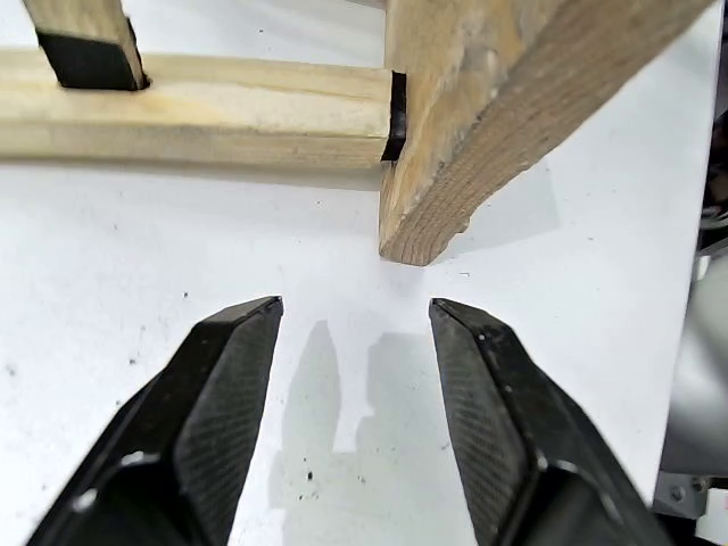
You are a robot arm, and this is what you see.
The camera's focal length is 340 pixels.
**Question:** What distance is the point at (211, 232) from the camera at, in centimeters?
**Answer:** 14.2 cm

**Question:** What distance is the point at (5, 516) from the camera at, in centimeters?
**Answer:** 9.8 cm

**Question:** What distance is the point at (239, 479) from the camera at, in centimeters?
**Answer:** 7.3 cm

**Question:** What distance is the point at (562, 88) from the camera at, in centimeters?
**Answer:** 6.3 cm

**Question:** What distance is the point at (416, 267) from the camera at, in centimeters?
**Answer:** 15.2 cm

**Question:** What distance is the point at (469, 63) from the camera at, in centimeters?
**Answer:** 7.6 cm

